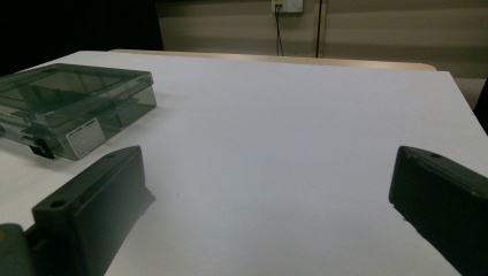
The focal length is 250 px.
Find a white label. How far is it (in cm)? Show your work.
Pixel: (85, 138)
Endpoints: (80, 127), (93, 149)
Apparent size = sqrt((93 - 80)^2 + (149 - 127)^2) = 26 px
Real size: about 2.7 cm
Distance = focal length * real size / apparent size = 250 * 2.7 / 26 = 26.0 cm
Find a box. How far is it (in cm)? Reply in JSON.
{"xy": [96, 105], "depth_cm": 26.0}
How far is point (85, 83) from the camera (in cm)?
37.9
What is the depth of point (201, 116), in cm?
30.6
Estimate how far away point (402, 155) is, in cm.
8.5
